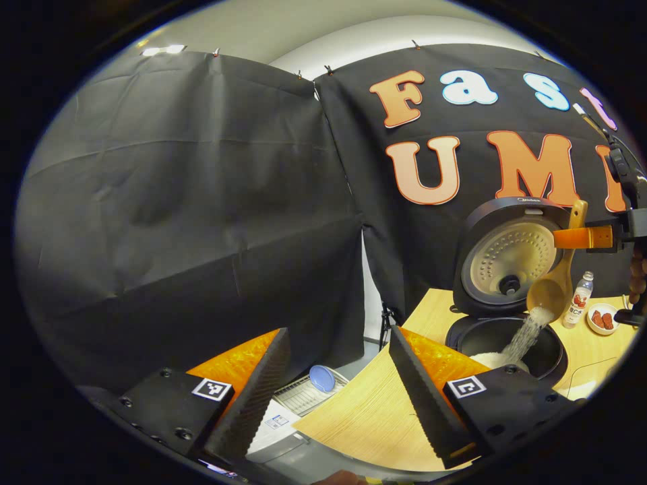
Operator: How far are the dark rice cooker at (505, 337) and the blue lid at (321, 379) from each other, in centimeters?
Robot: They're about 97.4 centimeters apart.
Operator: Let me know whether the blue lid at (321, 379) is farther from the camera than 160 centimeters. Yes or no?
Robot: No
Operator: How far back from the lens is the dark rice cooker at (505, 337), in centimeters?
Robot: 27.8 centimeters, roughly.
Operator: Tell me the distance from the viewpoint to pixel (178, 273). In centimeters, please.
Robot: The depth is 43.4 centimeters.
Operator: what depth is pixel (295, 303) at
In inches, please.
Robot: I'd say 29.8 inches.
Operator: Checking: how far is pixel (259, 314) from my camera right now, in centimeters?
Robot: Roughly 62.1 centimeters from the viewpoint.
